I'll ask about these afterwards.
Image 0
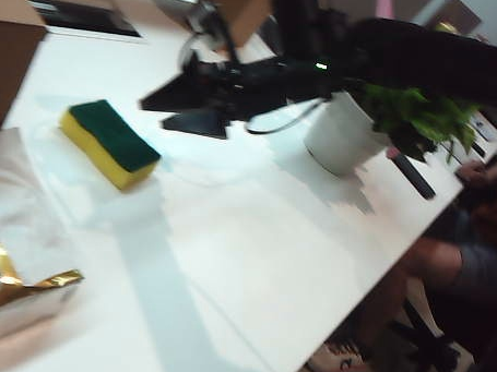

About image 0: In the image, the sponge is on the left.
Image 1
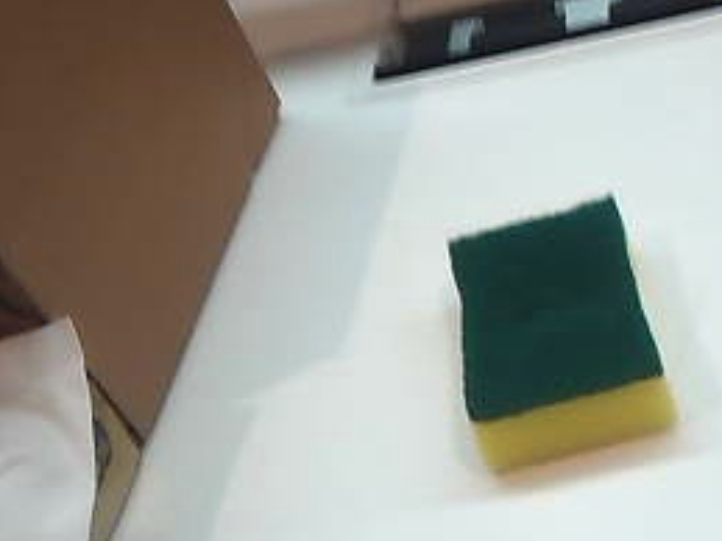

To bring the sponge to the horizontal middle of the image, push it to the left.
